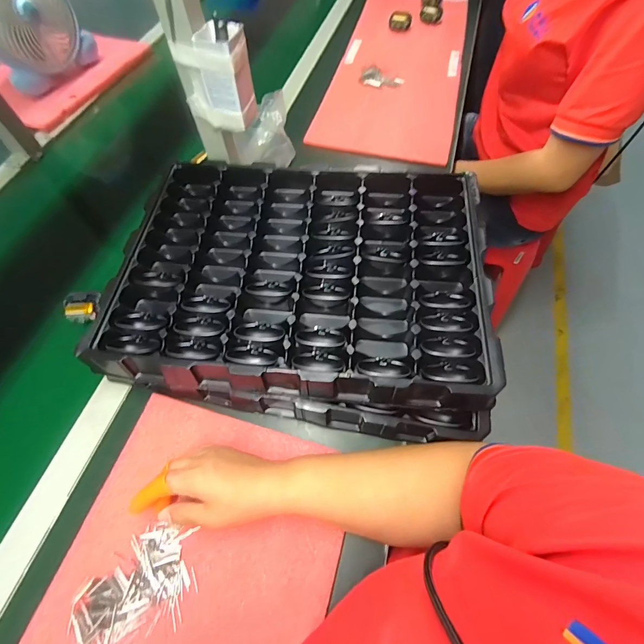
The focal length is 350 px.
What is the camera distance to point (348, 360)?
390mm

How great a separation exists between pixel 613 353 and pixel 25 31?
6.933 ft

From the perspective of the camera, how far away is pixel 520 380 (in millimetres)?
1057

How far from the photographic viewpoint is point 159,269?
0.490 meters

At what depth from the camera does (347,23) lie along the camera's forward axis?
0.910m

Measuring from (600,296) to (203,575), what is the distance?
1.765 metres

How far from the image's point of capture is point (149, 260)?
1.581ft

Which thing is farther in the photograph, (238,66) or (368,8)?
(368,8)

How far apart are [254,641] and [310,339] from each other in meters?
0.288

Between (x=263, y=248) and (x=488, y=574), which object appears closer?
(x=488, y=574)

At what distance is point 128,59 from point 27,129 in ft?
1.188

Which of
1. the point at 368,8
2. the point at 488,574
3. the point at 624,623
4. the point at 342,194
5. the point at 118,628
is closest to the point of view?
the point at 624,623

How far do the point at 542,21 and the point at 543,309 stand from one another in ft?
3.173

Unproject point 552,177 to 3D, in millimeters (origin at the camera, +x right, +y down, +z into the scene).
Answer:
(401, -251, 608)

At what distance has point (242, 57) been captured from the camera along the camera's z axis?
0.441 meters

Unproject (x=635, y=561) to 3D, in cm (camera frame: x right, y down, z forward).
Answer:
(12.8, 9.8, 14.3)

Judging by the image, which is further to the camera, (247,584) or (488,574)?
(247,584)

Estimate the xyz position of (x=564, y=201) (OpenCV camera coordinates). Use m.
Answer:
(0.504, -0.251, 0.729)

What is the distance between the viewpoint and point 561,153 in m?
0.576

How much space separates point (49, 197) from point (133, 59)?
42.6 cm

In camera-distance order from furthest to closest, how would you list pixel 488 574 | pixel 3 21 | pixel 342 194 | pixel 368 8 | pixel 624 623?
pixel 368 8
pixel 3 21
pixel 342 194
pixel 488 574
pixel 624 623

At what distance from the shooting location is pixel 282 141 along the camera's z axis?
1.920 ft

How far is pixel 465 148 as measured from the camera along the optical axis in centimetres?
87.2
